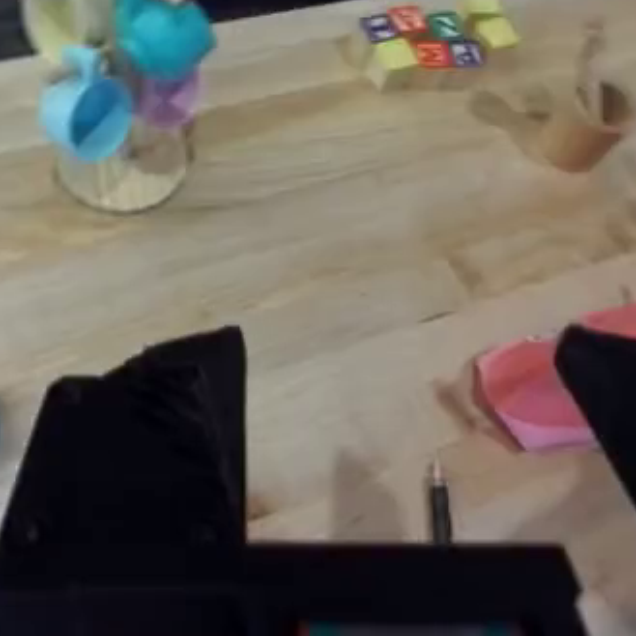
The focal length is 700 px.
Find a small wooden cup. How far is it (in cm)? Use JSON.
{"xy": [577, 140], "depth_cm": 58.4}
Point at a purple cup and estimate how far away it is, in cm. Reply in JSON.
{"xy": [167, 95], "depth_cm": 51.5}
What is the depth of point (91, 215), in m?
0.53
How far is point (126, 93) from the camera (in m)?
0.47
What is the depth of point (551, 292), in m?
0.56
